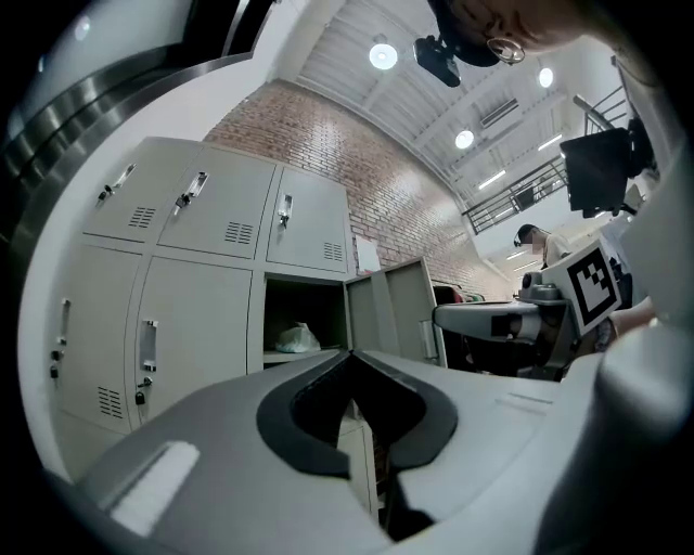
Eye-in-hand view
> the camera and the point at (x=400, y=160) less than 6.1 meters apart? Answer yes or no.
Yes
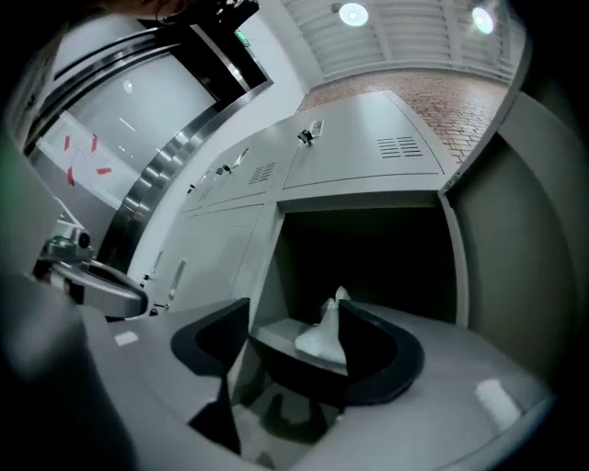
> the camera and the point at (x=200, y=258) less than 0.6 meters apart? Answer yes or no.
Yes
